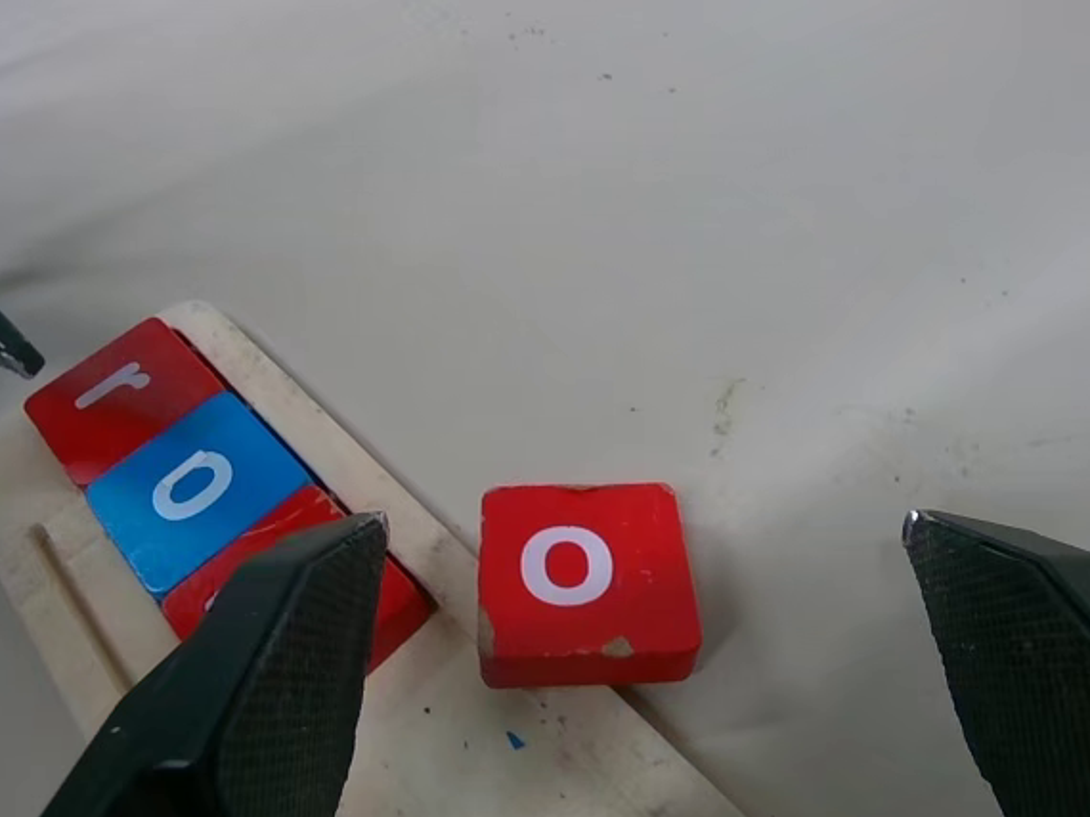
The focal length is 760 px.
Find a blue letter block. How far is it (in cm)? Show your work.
Location: (209, 477)
Endpoints: (120, 546), (267, 431)
Apparent span = √((267 − 120)² + (546 − 431)²) = 187 px
Actual span ≈ 3.1 cm
Distance from the camera = focal length × actual span / apparent span = 760 × 3.1 / 187 = 12.6 cm
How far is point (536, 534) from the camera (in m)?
0.112
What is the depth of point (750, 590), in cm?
11.5
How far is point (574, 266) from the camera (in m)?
0.160
